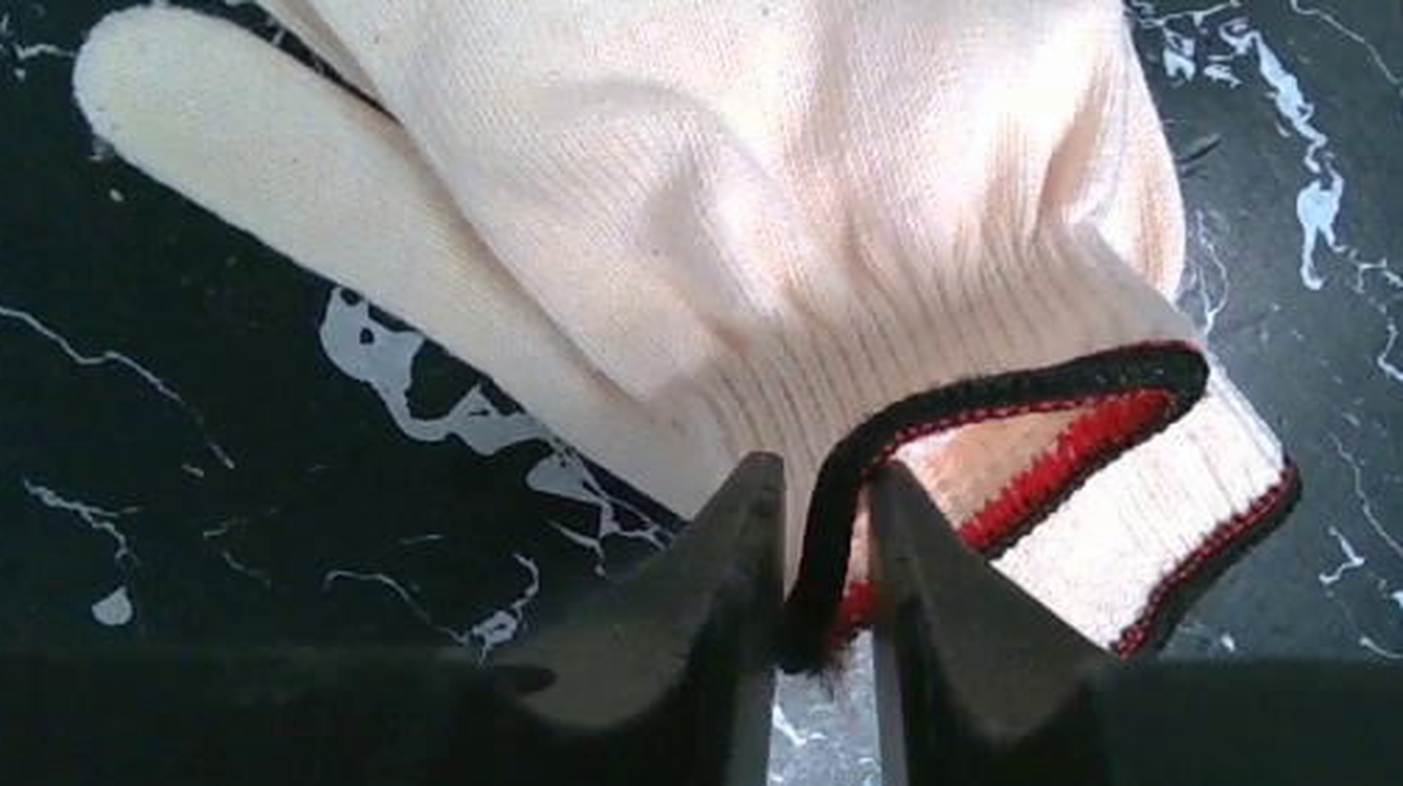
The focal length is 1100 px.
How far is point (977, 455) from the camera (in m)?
0.152
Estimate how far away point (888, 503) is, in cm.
12.3
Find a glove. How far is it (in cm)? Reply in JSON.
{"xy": [768, 151], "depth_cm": 17.3}
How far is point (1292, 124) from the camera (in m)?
0.209
